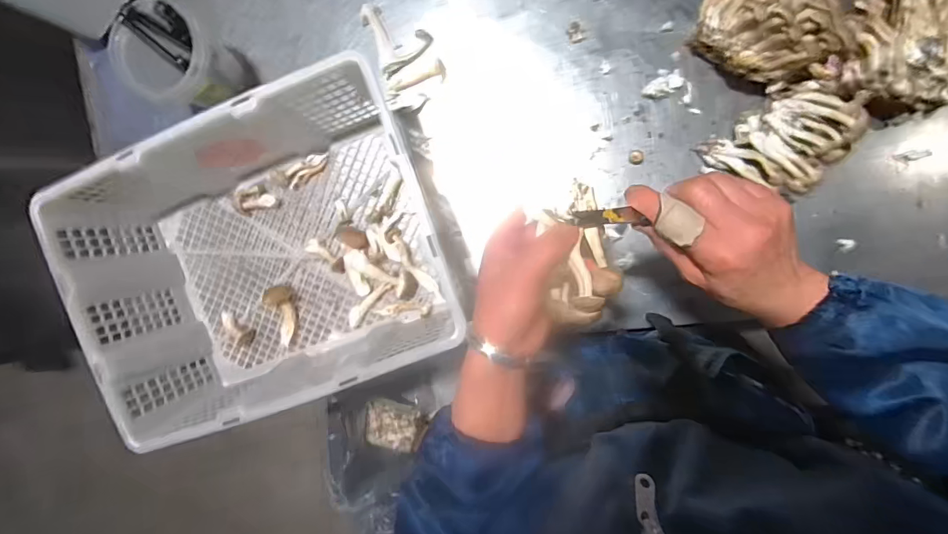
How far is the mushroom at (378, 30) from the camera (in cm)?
63.7
